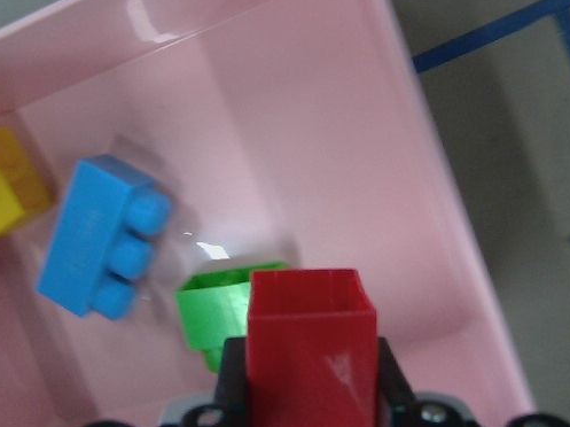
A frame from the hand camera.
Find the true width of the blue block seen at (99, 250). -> I'd estimate 0.060 m.
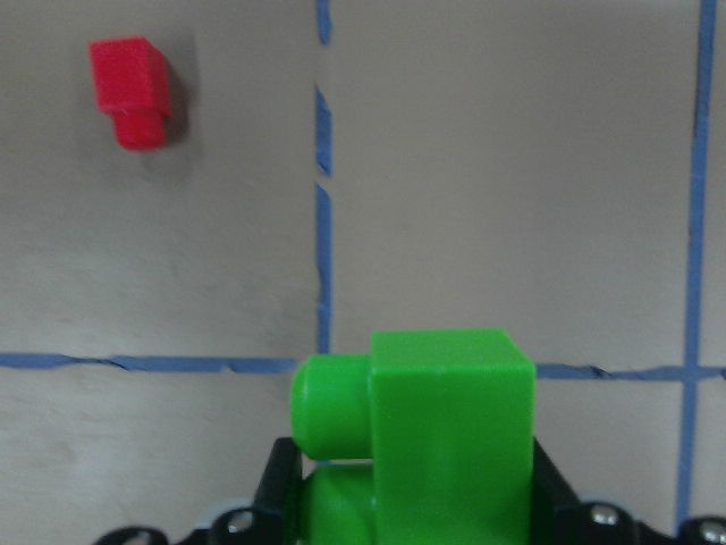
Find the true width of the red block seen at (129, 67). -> I'd estimate 0.040 m.
